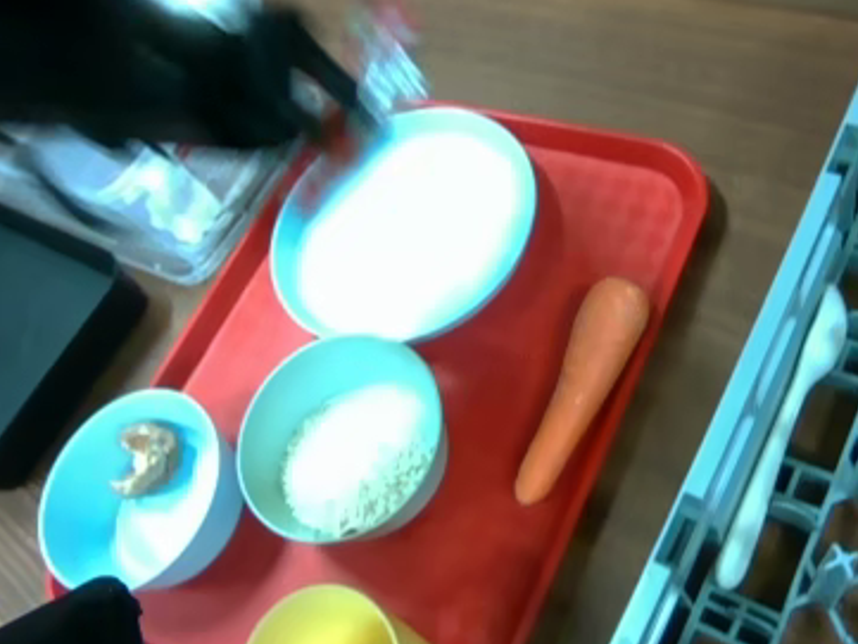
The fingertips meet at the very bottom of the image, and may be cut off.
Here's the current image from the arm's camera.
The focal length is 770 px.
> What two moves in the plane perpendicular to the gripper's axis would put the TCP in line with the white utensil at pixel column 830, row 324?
Right: 16 cm, down: 8 cm
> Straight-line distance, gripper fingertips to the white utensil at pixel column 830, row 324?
32 cm
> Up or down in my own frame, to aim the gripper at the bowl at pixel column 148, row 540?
Down
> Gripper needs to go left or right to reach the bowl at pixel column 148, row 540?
Left
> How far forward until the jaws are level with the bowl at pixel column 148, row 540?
29 cm
